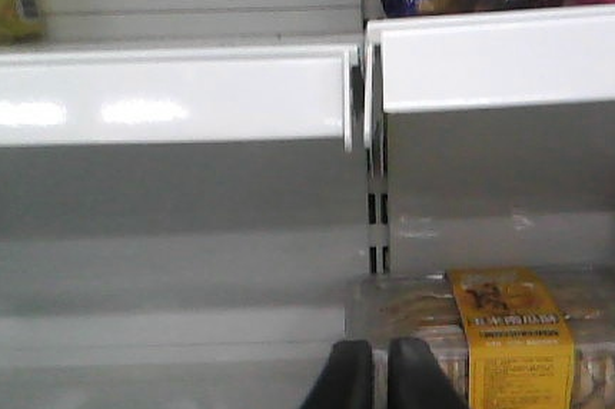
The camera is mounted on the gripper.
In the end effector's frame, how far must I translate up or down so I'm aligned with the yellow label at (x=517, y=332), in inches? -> down 7.2 in
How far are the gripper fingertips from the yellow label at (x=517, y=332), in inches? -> 15.5 in
